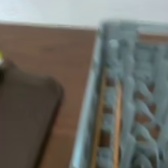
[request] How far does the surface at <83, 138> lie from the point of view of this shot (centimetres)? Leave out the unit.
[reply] 28.5
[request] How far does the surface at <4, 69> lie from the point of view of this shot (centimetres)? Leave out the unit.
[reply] 51.8
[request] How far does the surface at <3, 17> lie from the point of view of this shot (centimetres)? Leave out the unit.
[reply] 67.8
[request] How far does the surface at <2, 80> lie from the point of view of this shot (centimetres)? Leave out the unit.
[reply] 50.6
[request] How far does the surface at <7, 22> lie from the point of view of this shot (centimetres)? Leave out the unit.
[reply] 68.5
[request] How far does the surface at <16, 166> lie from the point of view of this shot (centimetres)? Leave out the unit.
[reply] 36.5
